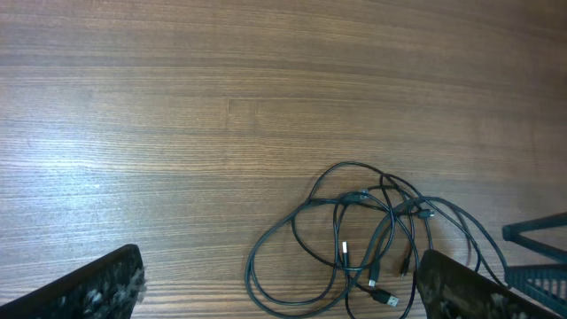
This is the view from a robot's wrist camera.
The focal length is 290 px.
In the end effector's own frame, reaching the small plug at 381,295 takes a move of 11.9 centimeters right, 22.9 centimeters down and 16.9 centimeters forward.
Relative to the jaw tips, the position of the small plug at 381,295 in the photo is lower.
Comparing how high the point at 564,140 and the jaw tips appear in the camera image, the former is higher.
